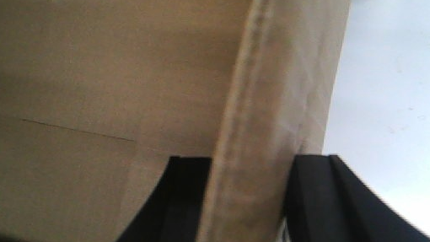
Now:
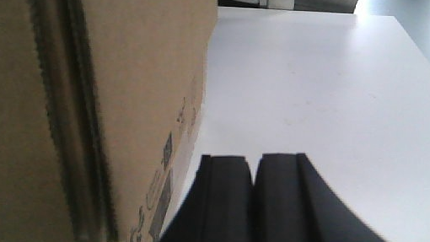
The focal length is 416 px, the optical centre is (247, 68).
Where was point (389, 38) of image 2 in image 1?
out of view
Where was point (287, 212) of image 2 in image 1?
on the gripper
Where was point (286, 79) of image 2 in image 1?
[391, 81]
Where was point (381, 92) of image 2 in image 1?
out of view
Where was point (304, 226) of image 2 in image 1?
on the gripper
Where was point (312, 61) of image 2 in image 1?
[418, 58]
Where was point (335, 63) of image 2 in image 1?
out of view
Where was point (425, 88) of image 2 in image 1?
out of view
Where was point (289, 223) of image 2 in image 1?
on the gripper
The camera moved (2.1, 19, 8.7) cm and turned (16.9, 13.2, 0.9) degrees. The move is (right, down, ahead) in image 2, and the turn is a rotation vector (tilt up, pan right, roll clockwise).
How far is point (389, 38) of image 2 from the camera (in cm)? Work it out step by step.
Same point in image 1: out of view, so can't triangulate
Depth ≈ 68.0 cm
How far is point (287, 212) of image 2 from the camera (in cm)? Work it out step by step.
Same point in image 1: it moves with the camera, so can't triangulate
Depth ≈ 8.3 cm
